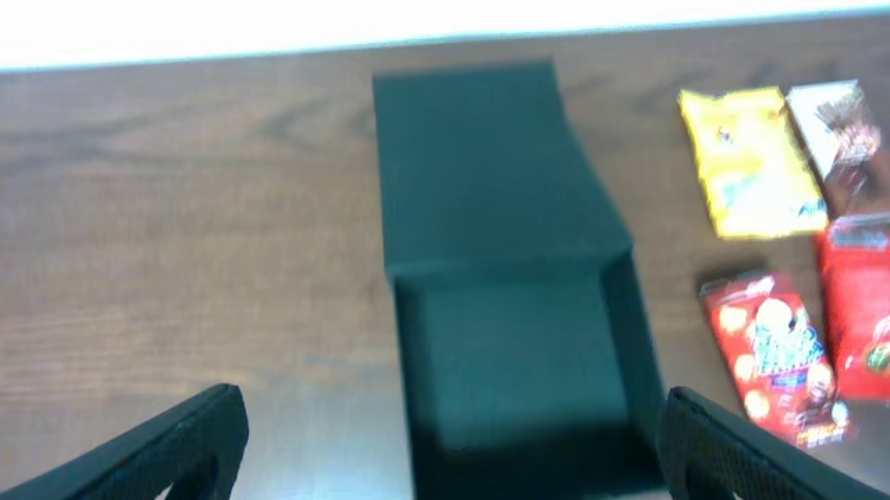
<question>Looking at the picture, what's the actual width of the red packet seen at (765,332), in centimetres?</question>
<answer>7.5 centimetres</answer>
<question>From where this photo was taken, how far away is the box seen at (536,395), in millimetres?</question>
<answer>404 millimetres</answer>
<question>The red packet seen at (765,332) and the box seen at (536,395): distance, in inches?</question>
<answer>8.0 inches</answer>
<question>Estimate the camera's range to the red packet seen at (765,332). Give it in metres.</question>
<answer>0.383 metres</answer>
